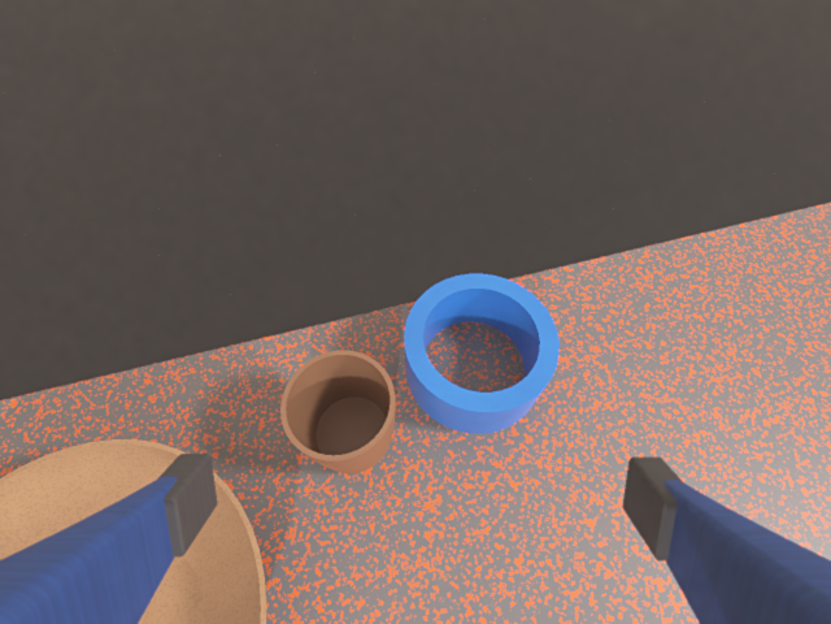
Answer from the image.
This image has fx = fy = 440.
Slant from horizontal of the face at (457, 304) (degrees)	90
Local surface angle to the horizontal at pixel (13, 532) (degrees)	46
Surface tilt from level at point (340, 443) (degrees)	0
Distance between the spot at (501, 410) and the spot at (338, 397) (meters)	0.12
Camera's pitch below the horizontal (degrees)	60
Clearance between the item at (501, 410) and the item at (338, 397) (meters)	0.02
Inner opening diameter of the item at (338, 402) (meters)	0.06
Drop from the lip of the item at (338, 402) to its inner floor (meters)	0.06
